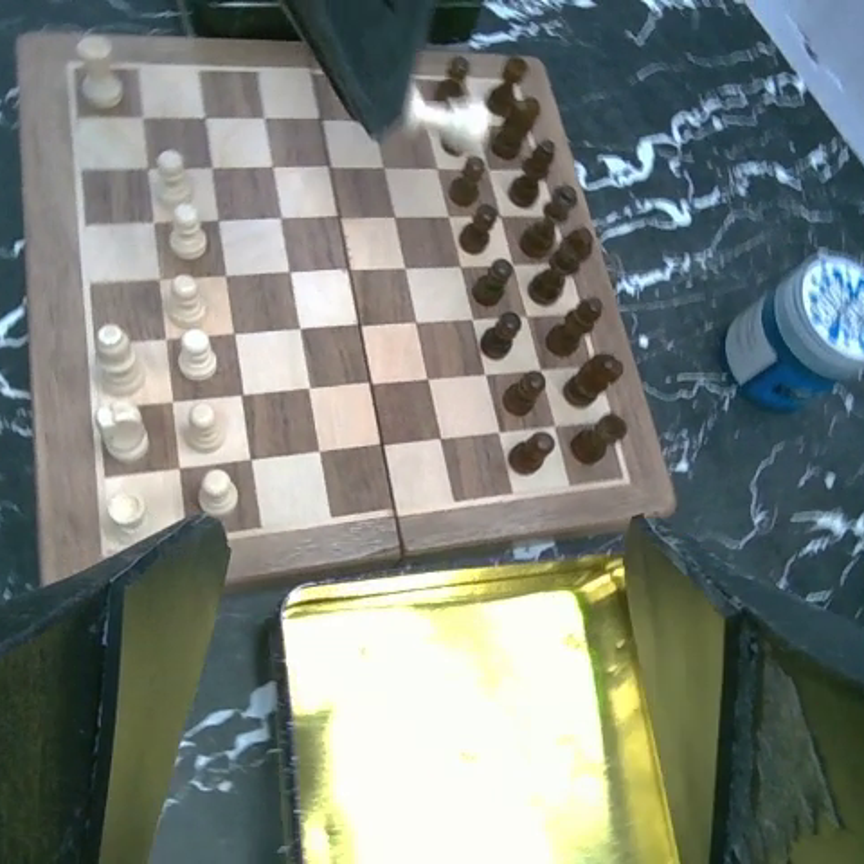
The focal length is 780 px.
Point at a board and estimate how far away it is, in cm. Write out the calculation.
Pixel: (355, 387)
Opposite edges: (30, 314), (610, 286)
Size in the image = sqrt((610 - 30)**2 + (314 - 286)**2) = 581 px
Actual size ~ 28.4 cm
Depth = focal length * actual size / size in the image = 780 * 28.4 / 581 = 38.1 cm
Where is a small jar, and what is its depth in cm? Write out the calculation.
Pixel: (816, 332)
Opposite edges: (777, 287), (840, 381)
Size in the image = sqrt((840 - 777)**2 + (381 - 287)**2) = 113 px
Actual size ~ 6.0 cm
Depth = focal length * actual size / size in the image = 780 * 6.0 / 113 = 41.4 cm
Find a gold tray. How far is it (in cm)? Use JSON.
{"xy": [472, 746], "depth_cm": 34.3}
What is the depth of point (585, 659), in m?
0.370
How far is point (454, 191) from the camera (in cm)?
41.4
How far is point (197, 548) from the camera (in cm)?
13.1
